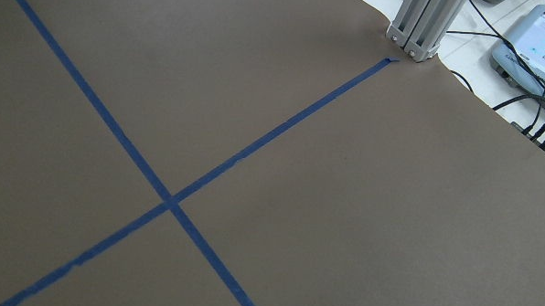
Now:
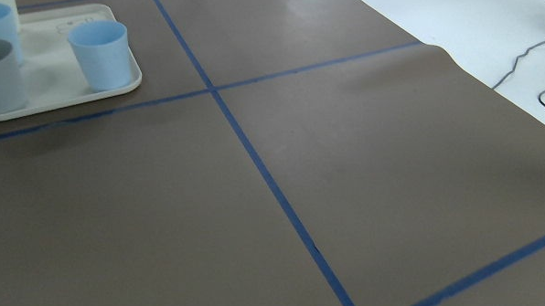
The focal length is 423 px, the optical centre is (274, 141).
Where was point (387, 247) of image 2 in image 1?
[192, 124]
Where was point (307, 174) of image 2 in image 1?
[116, 64]
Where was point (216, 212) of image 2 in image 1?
[21, 116]
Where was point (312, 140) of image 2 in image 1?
[121, 27]
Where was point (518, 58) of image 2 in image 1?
out of view
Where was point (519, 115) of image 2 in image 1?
out of view
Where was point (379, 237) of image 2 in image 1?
[186, 117]
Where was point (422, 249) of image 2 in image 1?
[224, 122]
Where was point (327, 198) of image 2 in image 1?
[137, 87]
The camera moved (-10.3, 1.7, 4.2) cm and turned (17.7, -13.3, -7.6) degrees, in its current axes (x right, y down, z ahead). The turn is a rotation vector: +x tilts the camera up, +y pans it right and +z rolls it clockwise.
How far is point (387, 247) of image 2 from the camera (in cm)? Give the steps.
In image 1: (192, 124)
Lens distortion: small
Without the rotation = (192, 124) rotated by (-17.7, 13.3, 7.6) degrees = (285, 252)
Disparity in x = 285 − 387 = -102 px
Pixels from centre = 285 − 274 = 11 px
Depth = (focal length × move right − pixels from centre × move ahead) ÷ disparity = (423 × (-10.3) − 11 × 4.2) ÷ (-102) = (-4356.9 − 46.2) ÷ (-102) = -4403.1 ÷ (-102) = 43.2 cm
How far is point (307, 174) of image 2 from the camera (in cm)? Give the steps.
In image 1: (116, 64)
Lens distortion: small
Without the rotation = (116, 64) rotated by (-17.7, 13.3, 7.6) degrees = (225, 184)
Disparity in x = 225 − 307 = -82 px
Pixels from centre = 225 − 274 = -49 px
Depth = (focal length × move right − pixels from centre × move ahead) ÷ disparity = (423 × (-10.3) − (-49) × 4.2) ÷ (-82) = (-4356.9 − (-205.8)) ÷ (-82) = -4151.1 ÷ (-82) = 50.6 cm
